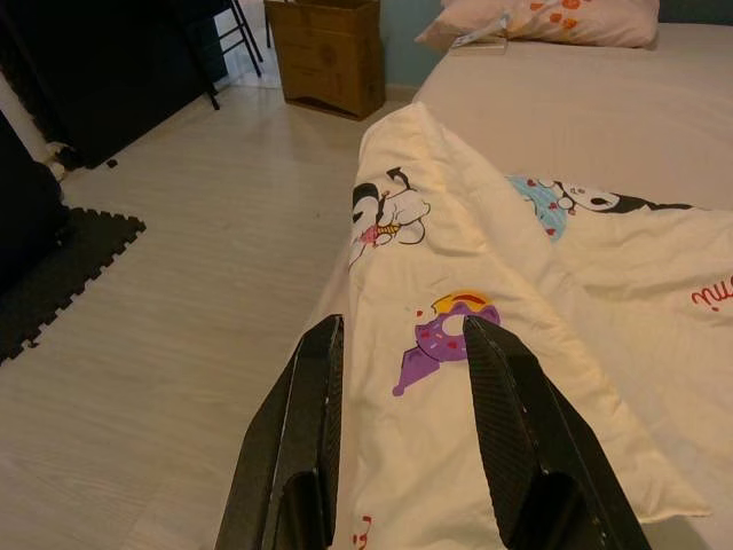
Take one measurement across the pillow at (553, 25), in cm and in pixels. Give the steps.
Real size ≈ 58.5 cm
Endpoints: (430, 25), (656, 25)
Size in pixels = 656 - 430 = 226 px
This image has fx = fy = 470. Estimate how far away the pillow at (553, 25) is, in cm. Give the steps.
Depth = focal length · real size / size in pixels = 470 · 58.5 / 226 = 121.7 cm
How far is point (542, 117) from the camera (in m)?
0.892
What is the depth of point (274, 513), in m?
0.064
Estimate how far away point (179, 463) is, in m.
0.890
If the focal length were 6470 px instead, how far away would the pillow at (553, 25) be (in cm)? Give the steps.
Depth = focal length · real size / size in pixels = 6470 · 58.5 / 226 = 1674.8 cm
